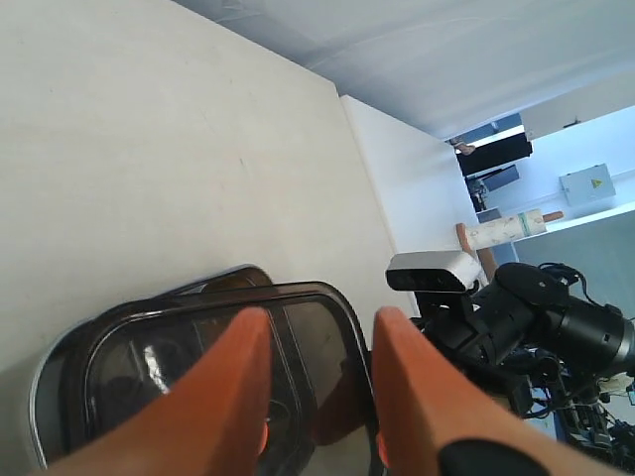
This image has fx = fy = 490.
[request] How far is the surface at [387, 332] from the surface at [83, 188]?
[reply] approximately 30.0 cm
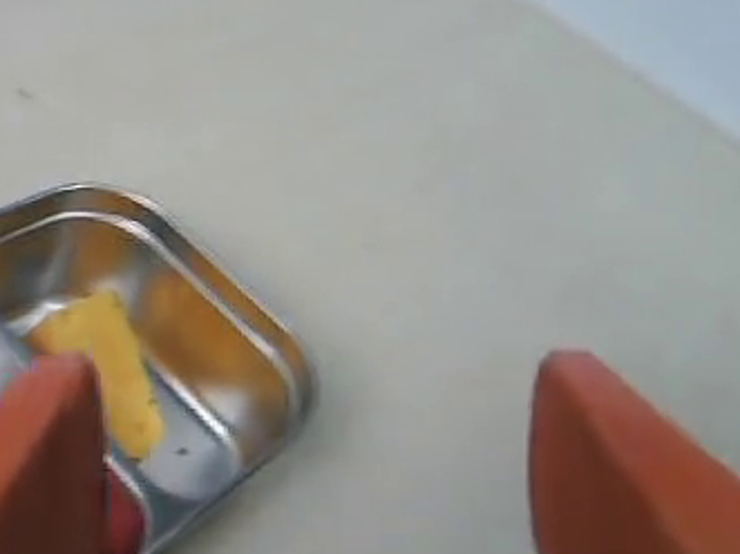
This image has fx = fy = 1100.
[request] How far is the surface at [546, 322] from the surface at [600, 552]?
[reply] approximately 52.6 cm
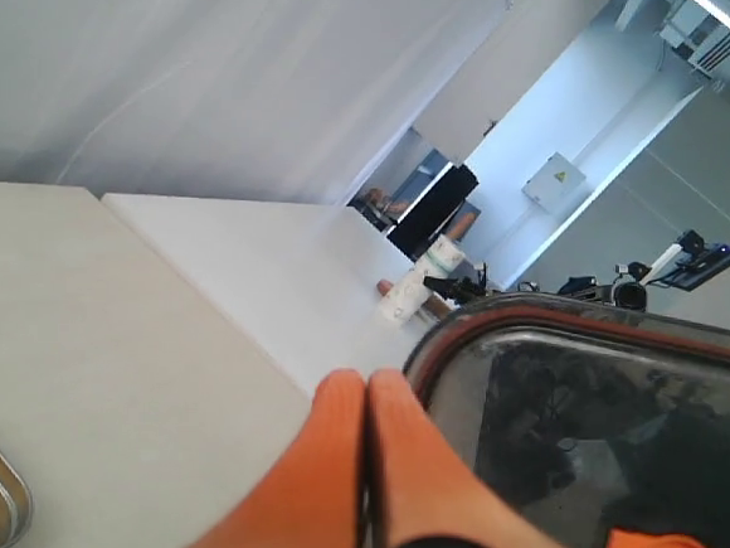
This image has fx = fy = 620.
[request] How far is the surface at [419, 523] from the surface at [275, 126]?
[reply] approximately 148.2 cm
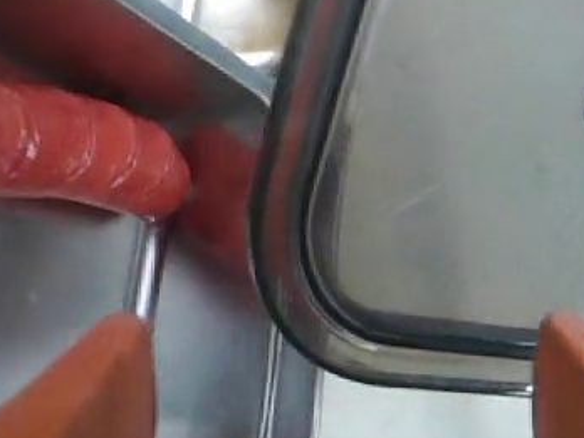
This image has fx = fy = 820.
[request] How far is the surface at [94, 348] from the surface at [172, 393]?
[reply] approximately 16.0 cm
